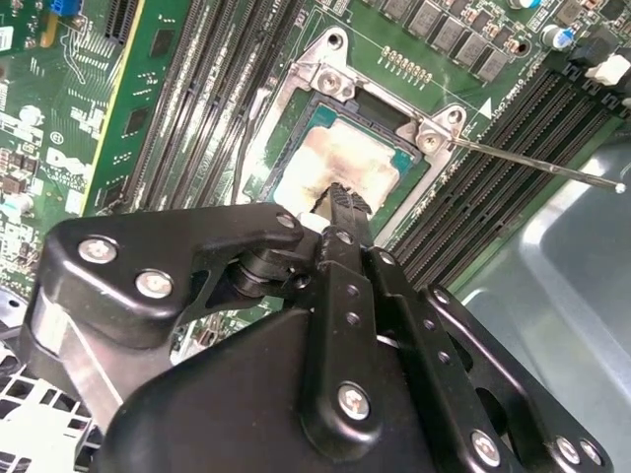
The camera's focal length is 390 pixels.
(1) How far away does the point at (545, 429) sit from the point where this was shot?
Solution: 0.083 m
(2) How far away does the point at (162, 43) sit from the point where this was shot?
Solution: 0.127 m
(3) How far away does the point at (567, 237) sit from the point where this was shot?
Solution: 0.166 m
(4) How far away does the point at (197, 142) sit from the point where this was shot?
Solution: 0.160 m
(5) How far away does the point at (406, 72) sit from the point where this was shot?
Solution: 0.147 m
